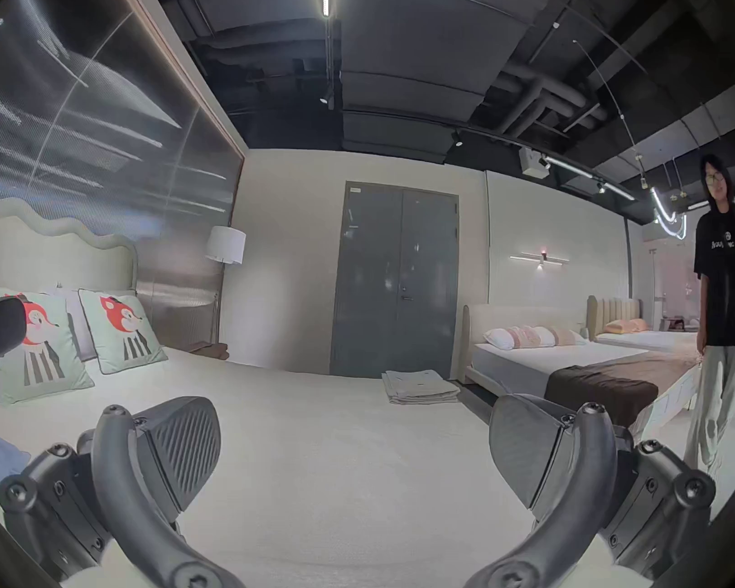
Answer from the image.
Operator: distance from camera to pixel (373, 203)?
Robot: 9.7 ft
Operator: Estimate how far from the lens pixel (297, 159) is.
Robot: 9.4 ft
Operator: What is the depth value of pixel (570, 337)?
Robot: 8.2 ft
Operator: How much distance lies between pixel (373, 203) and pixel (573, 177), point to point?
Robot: 10.6 ft
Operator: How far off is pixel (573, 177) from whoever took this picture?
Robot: 9.5 ft
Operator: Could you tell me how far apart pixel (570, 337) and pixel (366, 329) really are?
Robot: 8.3 ft
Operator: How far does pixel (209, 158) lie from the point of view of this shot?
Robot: 6.7 ft
